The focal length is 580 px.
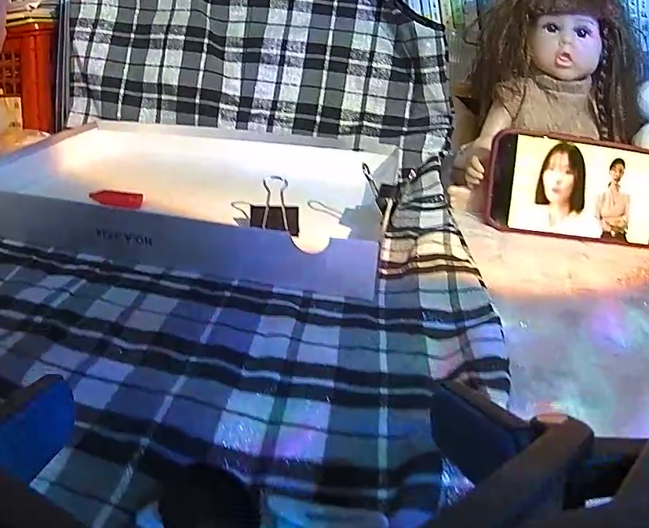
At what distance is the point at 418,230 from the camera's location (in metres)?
0.415

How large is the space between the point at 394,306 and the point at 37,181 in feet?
1.070

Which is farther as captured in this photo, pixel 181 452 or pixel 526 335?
pixel 526 335

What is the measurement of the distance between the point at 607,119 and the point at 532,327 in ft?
0.895

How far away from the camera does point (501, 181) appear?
439mm

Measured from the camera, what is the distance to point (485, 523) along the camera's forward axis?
0.211 feet

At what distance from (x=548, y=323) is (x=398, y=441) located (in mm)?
141

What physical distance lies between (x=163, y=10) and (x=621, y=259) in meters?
0.479

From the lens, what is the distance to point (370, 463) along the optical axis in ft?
0.685

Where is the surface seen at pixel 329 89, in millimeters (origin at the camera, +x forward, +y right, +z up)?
(546, 6, 167)

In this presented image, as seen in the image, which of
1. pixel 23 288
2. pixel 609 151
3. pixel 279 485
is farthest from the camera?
pixel 609 151

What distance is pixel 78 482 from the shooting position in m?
0.179

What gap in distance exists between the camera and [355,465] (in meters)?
0.207

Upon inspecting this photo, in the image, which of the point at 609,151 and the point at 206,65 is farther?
the point at 206,65

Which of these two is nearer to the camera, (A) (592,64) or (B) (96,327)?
(B) (96,327)

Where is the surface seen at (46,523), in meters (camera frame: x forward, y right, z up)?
(0.059, -0.032, -0.031)

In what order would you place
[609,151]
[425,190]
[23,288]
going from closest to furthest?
[23,288] → [609,151] → [425,190]

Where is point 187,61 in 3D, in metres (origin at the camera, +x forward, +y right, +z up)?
(0.534, -0.131, 0.197)

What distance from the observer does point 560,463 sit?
7.7 centimetres

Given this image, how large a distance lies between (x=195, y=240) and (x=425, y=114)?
306 millimetres

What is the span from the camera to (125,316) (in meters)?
0.279

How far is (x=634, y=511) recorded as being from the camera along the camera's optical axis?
0.061 meters

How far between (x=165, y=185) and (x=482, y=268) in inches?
10.23
